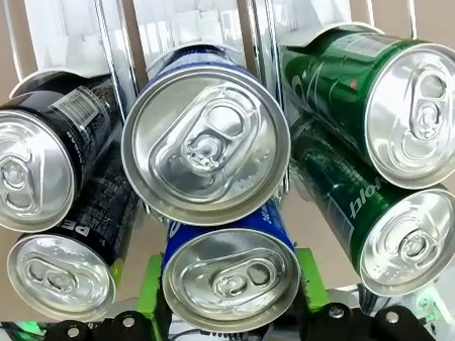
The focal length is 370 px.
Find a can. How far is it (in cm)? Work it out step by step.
Location: (232, 274)
Edges: (162, 286), (296, 257)
Size in pixels = sqrt((296 - 162)**2 + (286 - 257)**2) = 137 px
Real size ~ 4.8 cm
Distance = focal length * real size / size in pixels = 370 * 4.8 / 137 = 13.0 cm
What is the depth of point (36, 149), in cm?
12.4
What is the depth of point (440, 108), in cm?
10.5
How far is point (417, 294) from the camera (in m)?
0.502
